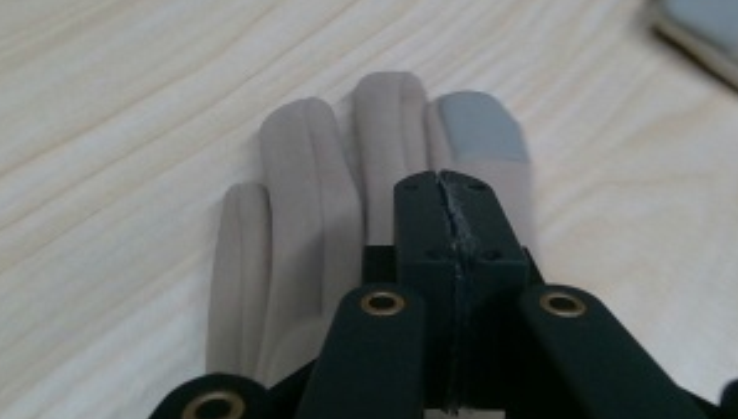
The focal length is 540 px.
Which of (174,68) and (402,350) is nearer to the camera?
(402,350)

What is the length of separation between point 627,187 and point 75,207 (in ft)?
0.491

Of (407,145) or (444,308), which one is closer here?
(444,308)

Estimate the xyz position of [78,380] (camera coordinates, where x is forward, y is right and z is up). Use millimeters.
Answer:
(122, -64, -38)

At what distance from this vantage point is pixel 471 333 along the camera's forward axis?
0.080 metres

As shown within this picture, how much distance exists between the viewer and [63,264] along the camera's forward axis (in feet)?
0.439

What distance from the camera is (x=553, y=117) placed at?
16.0cm

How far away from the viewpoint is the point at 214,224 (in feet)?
0.450

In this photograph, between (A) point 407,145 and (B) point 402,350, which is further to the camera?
(A) point 407,145

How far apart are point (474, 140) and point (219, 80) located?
77 millimetres

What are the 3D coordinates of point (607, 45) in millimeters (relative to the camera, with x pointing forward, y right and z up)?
(175, 81, 55)

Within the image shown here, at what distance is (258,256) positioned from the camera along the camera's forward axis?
0.381ft

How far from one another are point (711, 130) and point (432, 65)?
89 millimetres

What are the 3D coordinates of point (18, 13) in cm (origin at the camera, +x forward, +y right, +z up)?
(16.8, -10.9, 6.1)

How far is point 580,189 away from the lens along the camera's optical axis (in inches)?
5.87

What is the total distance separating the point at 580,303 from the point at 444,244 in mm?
21

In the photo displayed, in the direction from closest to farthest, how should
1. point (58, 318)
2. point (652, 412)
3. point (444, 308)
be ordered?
point (652, 412) < point (444, 308) < point (58, 318)

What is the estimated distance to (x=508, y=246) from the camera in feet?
0.268

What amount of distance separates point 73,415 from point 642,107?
0.568ft

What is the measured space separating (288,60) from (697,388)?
141 mm

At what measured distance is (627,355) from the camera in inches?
2.41

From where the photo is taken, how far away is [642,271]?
0.456 feet

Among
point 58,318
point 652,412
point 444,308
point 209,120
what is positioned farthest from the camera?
point 209,120
